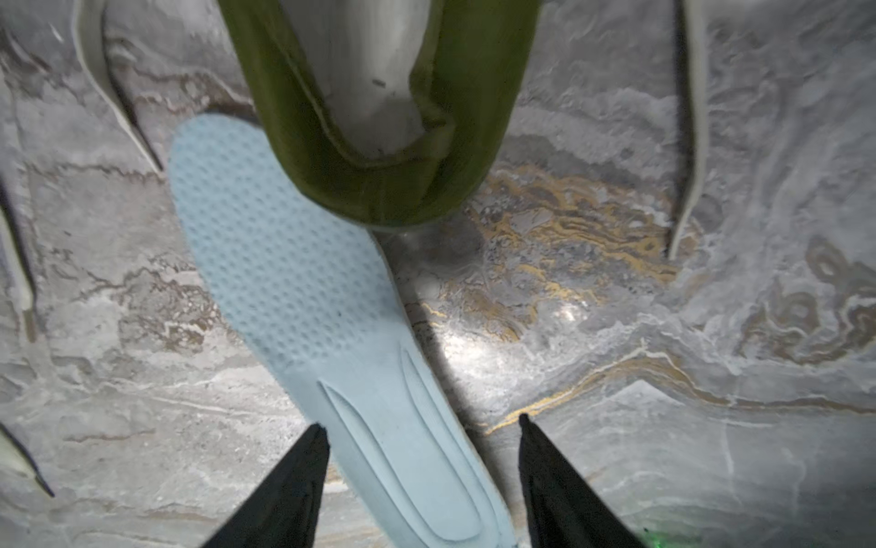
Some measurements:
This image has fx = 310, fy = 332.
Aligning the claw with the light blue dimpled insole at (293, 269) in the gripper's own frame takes six centimetres left and two centimetres up.
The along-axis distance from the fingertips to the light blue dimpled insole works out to six centimetres.
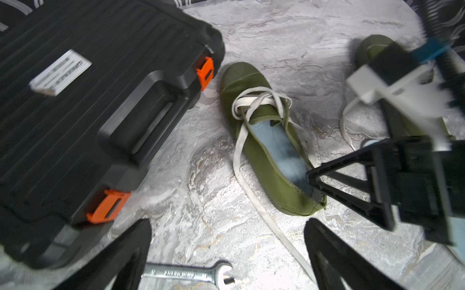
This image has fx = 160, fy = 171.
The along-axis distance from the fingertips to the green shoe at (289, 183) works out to eleven centimetres.
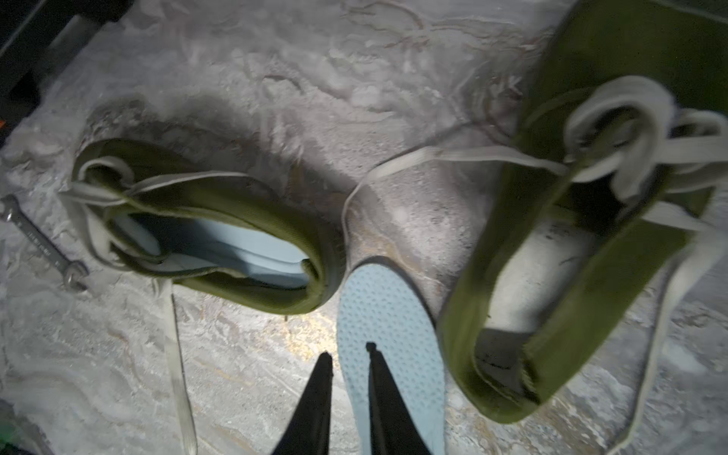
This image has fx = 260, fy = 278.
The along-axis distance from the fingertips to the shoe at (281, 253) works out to eleven centimetres.
